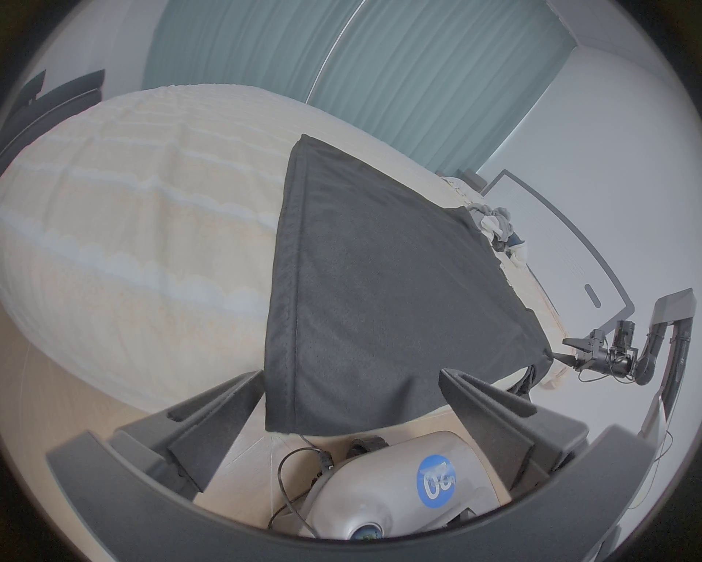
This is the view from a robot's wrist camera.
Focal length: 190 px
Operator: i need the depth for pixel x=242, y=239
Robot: I'd say 4.6in.
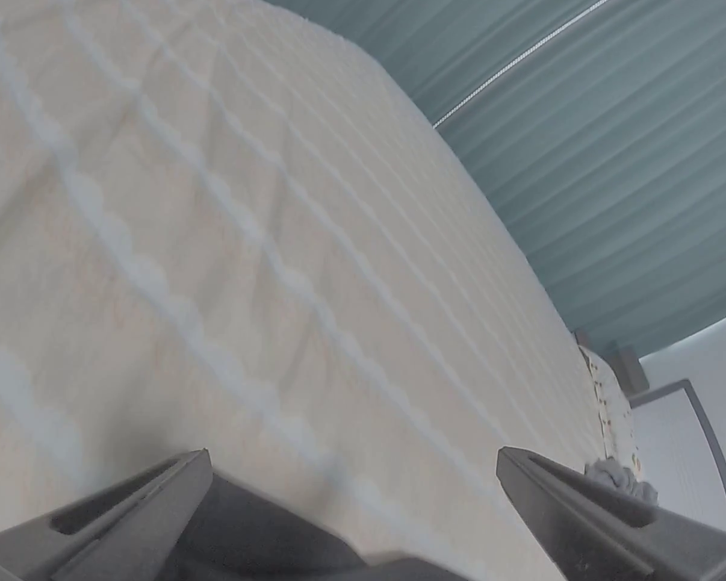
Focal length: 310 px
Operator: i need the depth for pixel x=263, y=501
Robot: I'd say 4.7in.
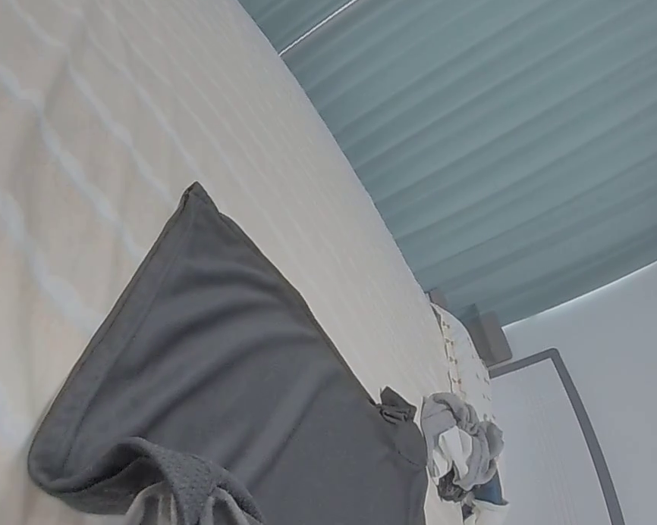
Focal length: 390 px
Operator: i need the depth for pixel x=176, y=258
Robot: I'd say 11.2in.
